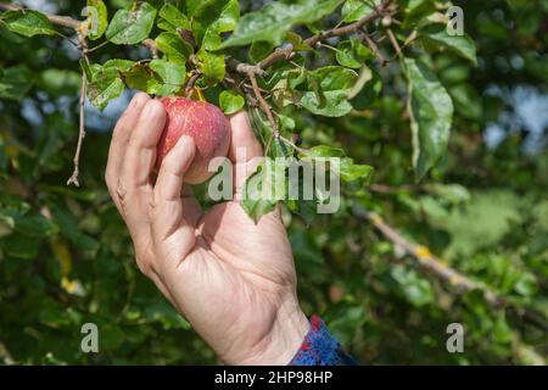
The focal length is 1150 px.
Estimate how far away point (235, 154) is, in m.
0.78
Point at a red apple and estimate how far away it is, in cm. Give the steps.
Pixel: (200, 132)
Edge pixels: (178, 96), (211, 174)
Size in the image = √((211 - 178)² + (174 - 96)²) = 85 px
Real size ≈ 5.4 cm
Depth = focal length · real size / size in the image = 1150 · 5.4 / 85 = 73.1 cm
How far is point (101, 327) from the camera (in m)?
0.95
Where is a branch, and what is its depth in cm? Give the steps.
Pixel: (82, 118)
Edge pixels: (76, 185), (84, 38)
Size in the image = √((84 - 76)² + (185 - 38)²) = 147 px
Real size ≈ 9.5 cm
Depth = focal length · real size / size in the image = 1150 · 9.5 / 147 = 74.3 cm
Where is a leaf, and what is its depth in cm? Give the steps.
Pixel: (428, 116)
Edge pixels: (421, 62), (430, 167)
Size in the image = √((430 - 421)² + (167 - 62)²) = 105 px
Real size ≈ 6.1 cm
Depth = focal length · real size / size in the image = 1150 · 6.1 / 105 = 66.8 cm
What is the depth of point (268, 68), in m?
0.74
